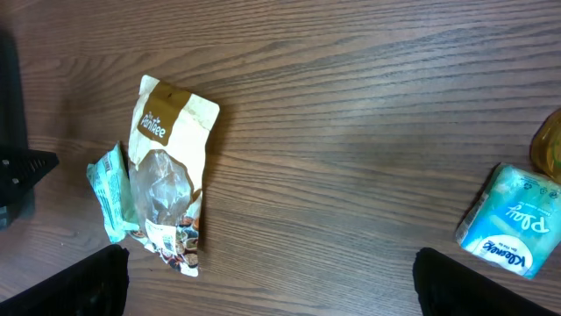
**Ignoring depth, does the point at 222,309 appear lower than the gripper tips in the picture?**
Yes.

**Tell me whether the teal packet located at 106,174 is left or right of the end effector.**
Left.

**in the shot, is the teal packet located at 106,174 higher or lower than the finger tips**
The teal packet located at 106,174 is higher in the shot.

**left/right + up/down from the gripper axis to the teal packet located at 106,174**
It's 0.241m left and 0.114m down in the gripper's frame.

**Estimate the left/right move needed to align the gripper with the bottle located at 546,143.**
Looks like 0.203m right.

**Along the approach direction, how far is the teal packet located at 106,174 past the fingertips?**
0.274m along the approach axis.

